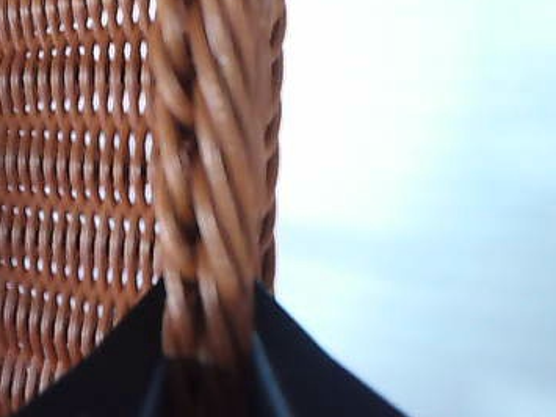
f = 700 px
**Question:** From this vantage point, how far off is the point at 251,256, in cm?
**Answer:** ~10.3 centimeters

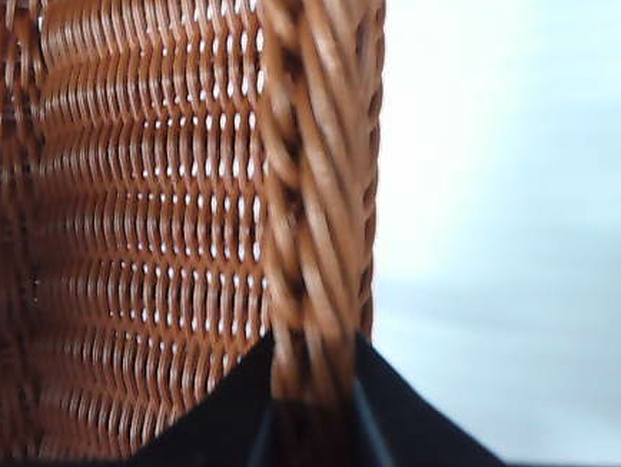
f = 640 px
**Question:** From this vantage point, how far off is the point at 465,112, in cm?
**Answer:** ~28.6 centimeters

